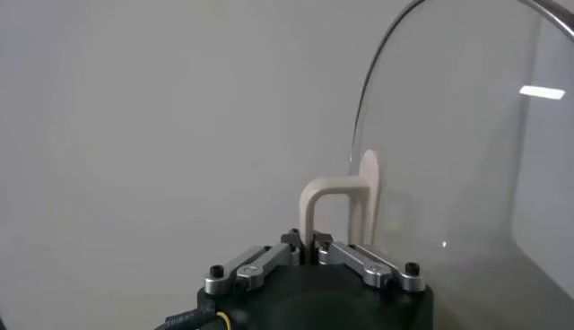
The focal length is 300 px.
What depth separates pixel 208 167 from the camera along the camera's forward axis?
64.0cm

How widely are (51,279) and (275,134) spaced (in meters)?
0.78

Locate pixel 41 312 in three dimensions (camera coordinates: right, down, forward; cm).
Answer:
(-73.5, 42.8, 86.5)

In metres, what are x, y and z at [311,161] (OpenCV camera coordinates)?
(0.044, -0.012, 0.601)

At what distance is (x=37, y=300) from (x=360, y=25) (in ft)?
3.69

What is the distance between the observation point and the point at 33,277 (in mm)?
829

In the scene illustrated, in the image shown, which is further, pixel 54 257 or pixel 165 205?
pixel 54 257

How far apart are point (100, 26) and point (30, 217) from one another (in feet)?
1.77

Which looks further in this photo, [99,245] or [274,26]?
[99,245]

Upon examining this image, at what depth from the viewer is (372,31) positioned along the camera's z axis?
1.679 ft

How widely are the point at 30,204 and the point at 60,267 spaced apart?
7.43 inches

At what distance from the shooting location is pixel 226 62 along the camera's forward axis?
565 millimetres

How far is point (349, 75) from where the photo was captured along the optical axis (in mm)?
539

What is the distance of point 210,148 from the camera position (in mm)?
627

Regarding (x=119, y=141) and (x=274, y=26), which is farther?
(x=119, y=141)

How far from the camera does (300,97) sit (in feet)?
1.85

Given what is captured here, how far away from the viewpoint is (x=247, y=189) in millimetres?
642
